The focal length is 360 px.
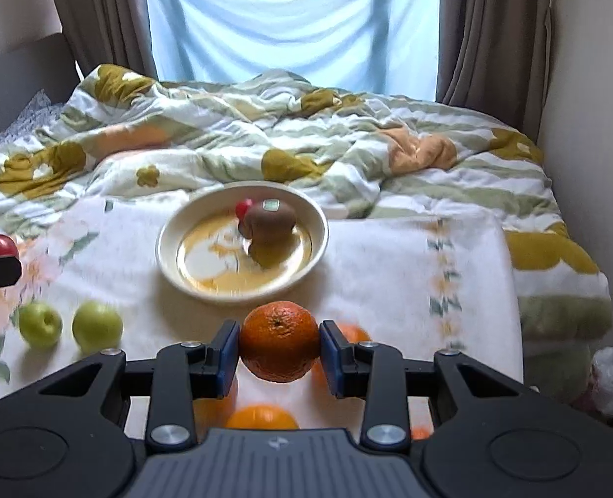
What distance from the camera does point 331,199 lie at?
0.693 meters

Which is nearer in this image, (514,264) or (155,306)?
(155,306)

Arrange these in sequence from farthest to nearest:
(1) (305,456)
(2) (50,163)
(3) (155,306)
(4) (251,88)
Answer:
(4) (251,88) > (2) (50,163) > (3) (155,306) > (1) (305,456)

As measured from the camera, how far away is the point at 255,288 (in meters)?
0.375

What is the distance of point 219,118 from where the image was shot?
99.6 centimetres

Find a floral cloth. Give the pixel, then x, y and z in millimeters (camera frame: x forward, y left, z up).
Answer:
(410,279), at (389, -113, -33)

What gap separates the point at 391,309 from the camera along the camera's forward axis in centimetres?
36.1

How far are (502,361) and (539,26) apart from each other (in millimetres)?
1225

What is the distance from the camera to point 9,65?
3.200 ft

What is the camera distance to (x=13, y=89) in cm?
102.2

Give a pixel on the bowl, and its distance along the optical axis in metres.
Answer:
(173, 254), 0.401 metres

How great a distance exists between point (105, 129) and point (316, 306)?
0.920 metres

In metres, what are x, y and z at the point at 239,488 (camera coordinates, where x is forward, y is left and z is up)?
(0.045, 0.009, -0.035)

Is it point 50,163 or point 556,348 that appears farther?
point 50,163

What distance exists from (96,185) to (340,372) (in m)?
0.929

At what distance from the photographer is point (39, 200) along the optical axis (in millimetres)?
832

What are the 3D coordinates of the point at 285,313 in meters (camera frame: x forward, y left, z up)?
(0.131, 0.008, -0.023)

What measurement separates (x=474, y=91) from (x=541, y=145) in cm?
32.4

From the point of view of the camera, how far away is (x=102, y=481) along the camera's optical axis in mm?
40
